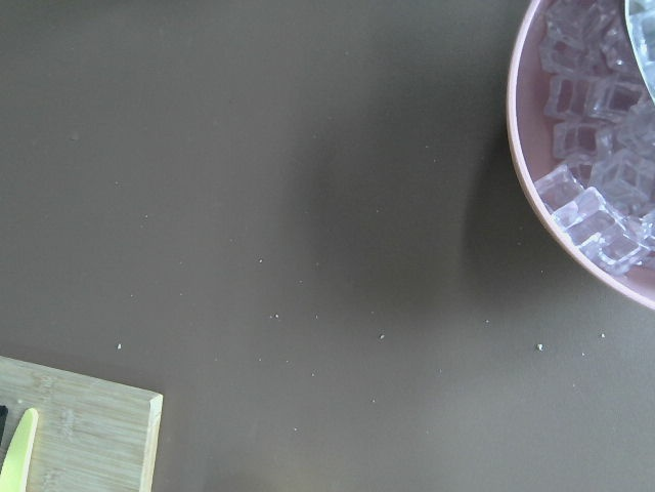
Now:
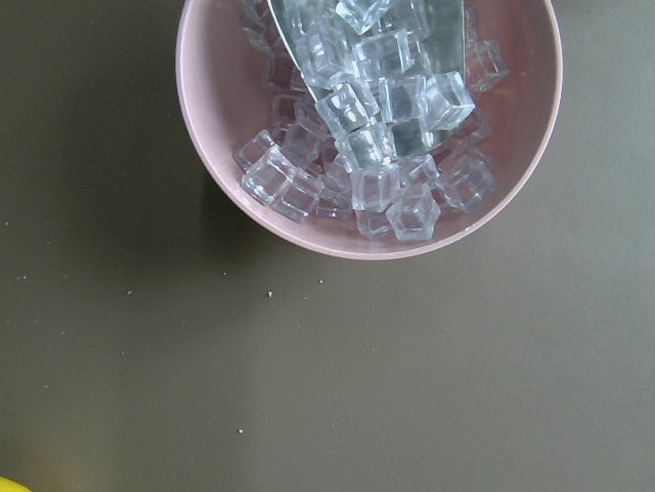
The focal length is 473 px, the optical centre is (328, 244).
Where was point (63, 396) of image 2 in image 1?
[313, 440]
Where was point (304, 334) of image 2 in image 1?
[581, 395]
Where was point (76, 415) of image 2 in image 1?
[325, 461]
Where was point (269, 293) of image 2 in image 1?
[539, 346]
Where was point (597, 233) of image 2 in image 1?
out of view
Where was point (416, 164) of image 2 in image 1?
out of view
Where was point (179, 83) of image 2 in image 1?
[512, 122]
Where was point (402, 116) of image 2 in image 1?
out of view
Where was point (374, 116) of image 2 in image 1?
out of view
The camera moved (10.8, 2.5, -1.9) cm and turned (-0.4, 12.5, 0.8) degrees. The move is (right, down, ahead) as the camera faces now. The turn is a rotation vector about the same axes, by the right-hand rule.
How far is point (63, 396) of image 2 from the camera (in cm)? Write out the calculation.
Same point in image 1: (313, 440)
Lens distortion: small
Without the rotation = (313, 440) rotated by (0.4, -12.5, -0.8) degrees = (210, 443)
Parallax in x = 210 − 63 = 147 px
Pixels from centre = 210 − 328 = -118 px
Depth = (focal length × move right − pixels from centre × move ahead) / parallax = (473 × 10.8 − (-118) × (-1.9)) / 147 = (5108.4 − 224.2) / 147 = 4884.2 / 147 = 33.2 cm
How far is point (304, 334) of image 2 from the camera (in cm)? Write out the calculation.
Same point in image 1: (581, 395)
Lens distortion: small
Without the rotation = (581, 395) rotated by (0.4, -12.5, -0.8) degrees = (462, 376)
Parallax in x = 462 − 304 = 158 px
Pixels from centre = 462 − 328 = 134 px
Depth = (focal length × move right − pixels from centre × move ahead) / parallax = (473 × 10.8 − 134 × (-1.9)) / 158 = (5108.4 − (-254.6)) / 158 = 5363 / 158 = 33.9 cm
